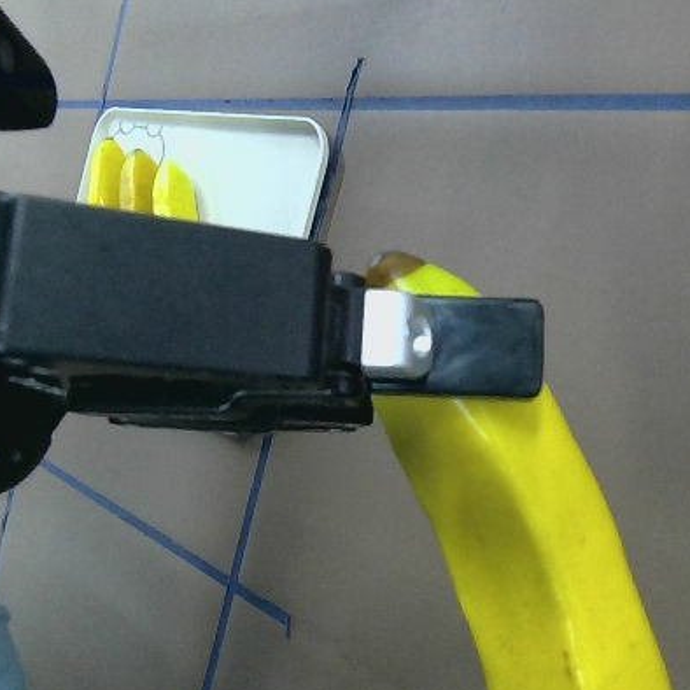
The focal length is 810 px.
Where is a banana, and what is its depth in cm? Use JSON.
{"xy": [496, 468], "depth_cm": 16.3}
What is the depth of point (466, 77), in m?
0.57
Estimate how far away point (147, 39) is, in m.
0.86
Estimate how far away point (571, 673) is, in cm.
16.2
